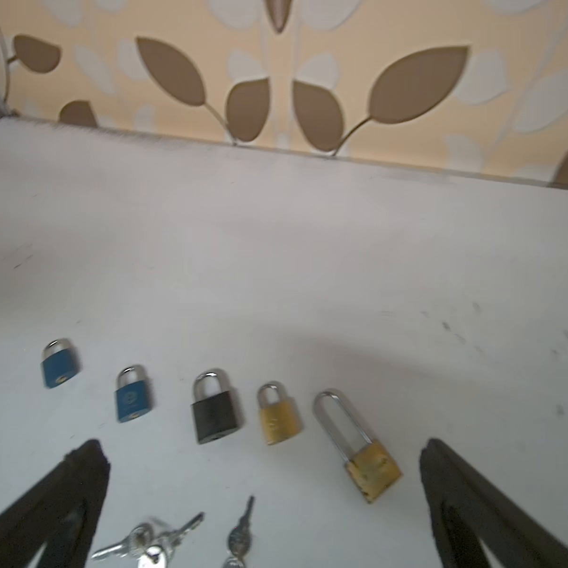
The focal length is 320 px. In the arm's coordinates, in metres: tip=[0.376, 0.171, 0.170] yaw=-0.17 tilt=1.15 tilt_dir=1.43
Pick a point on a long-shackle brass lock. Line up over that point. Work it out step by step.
Long-shackle brass lock: at (371, 470)
Spot straight below the gripper: (278, 511)
Offset right in the picture ≈ 0.065 m
Offset up in the picture ≈ 0.020 m
Picture right, in the arm's axes = (cos(yaw), sin(yaw)) = (cos(-0.17), sin(-0.17)) = (0.986, -0.169)
Picture up, in the arm's axes = (-sin(yaw), cos(yaw)) = (0.169, 0.986)
Move = offset right * picture right + offset up * picture up = 0.065 * (0.986, -0.169) + 0.020 * (0.169, 0.986) = (0.067, 0.009) m
Goal = tip + move = (0.376, 0.171) + (0.067, 0.009) = (0.443, 0.180) m
Distance to move = sqrt(0.067^2 + 0.009^2) = 0.068 m
Lined up to begin with (within 0.02 m)? 0.068 >= 0.02, so no
